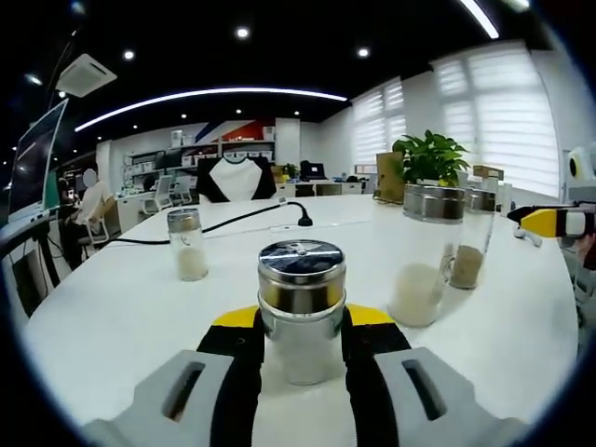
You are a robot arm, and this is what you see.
Input: Is pixel (411, 337) further away from the camera than pixel (143, 184)?
1) Yes
2) No
Output: 2
Input: distance from camera to pixel (188, 147)?
1) 7.85 meters
2) 4.11 meters
Output: 2
Input: what's the real distance pixel (309, 169) to pixel (165, 225)
1) 4.73 meters
2) 3.00 meters
3) 7.47 meters
4) 11.78 meters
Output: 2
Input: How far would I have to move to get from pixel (351, 97) to pixel (188, 147) in a straight line?
1) 4.12 meters
2) 2.08 meters
Output: 1
Input: Depth of pixel (309, 169) from the viewer?
1) 3.30 meters
2) 2.27 meters
Output: 1
Input: camera to pixel (351, 97) distance pls
1) 7.43 meters
2) 3.62 meters
Output: 2
Input: Please determine how far apart pixel (164, 133) and pixel (143, 184) are.
1) 2.79 meters
2) 0.79 meters
3) 5.24 meters
4) 1.49 meters
Output: 4
